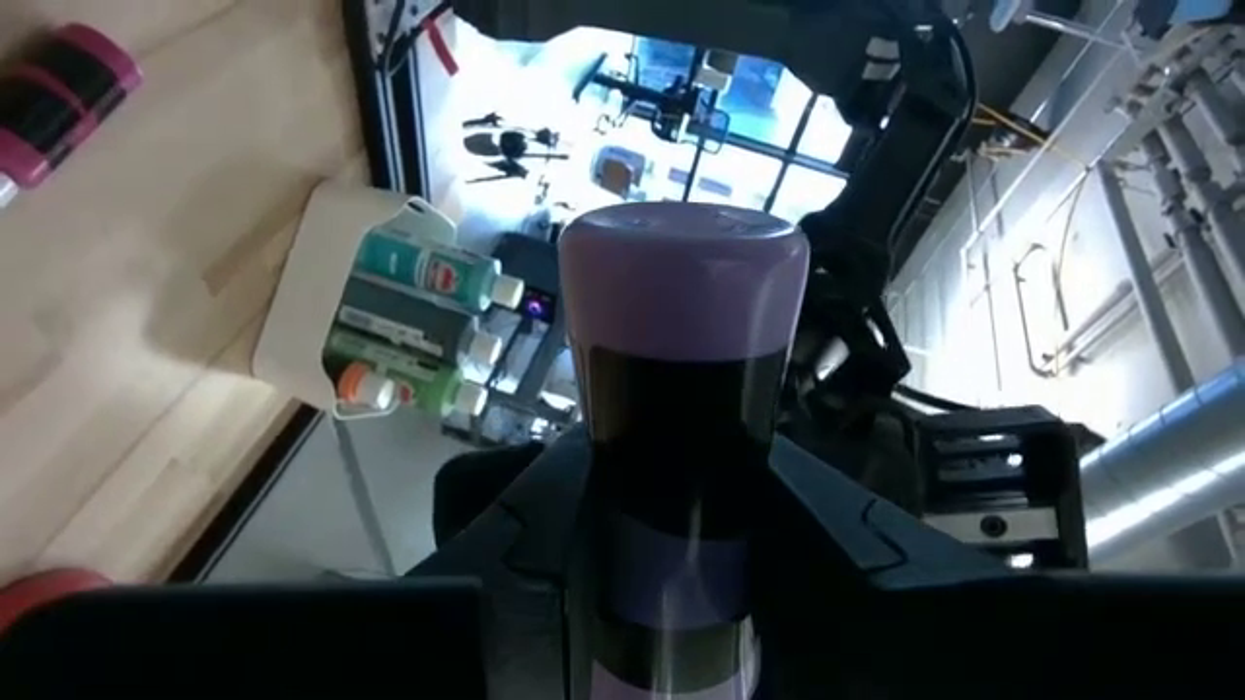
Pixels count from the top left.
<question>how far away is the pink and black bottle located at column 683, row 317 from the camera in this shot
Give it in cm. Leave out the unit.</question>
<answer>7.6</answer>
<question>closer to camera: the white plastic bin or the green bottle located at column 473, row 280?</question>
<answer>white plastic bin</answer>
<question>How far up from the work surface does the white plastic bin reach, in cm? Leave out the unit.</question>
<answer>7.2</answer>
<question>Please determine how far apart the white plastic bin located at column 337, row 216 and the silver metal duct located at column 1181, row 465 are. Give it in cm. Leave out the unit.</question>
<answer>244.3</answer>
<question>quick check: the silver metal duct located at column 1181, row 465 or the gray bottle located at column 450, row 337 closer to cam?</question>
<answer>gray bottle</answer>
